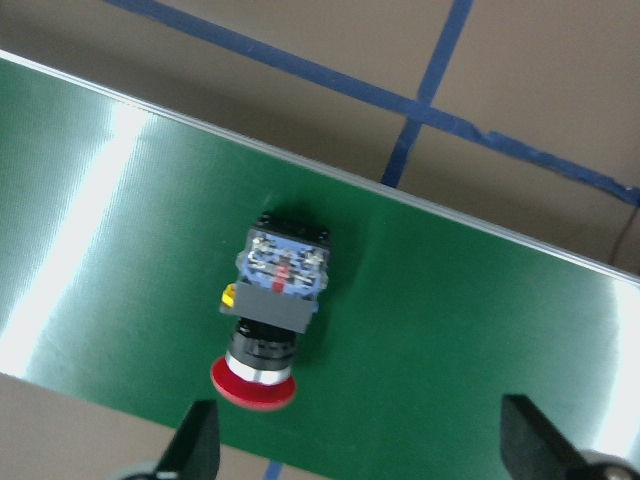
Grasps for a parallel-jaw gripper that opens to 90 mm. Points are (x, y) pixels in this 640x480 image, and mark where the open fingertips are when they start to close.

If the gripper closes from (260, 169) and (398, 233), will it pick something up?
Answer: No

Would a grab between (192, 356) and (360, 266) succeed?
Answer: Yes

